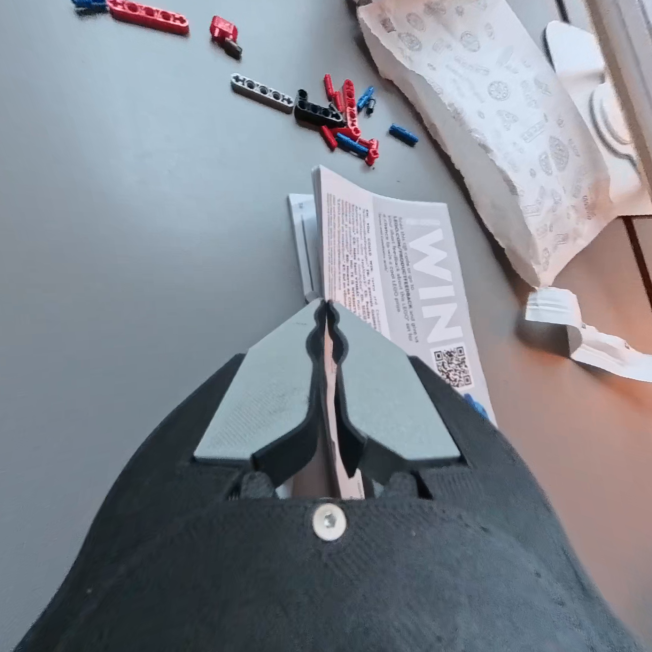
From the torn white paper bag at <481, 121> to the white sheet at <301, 241> it is 17.1 cm.
The red beam at <148, 14> appears at a camera distance of 16.1 cm.
The z-distance from the camera to the single blue pin at <403, 134> is 21.2 cm.
Measured from the camera, the farther of the instruction booklet at <398, 266> and the grey table at <120, 212> is the instruction booklet.
From where the picture was taken, the white sheet at <301, 241> is about 17.5 cm away.
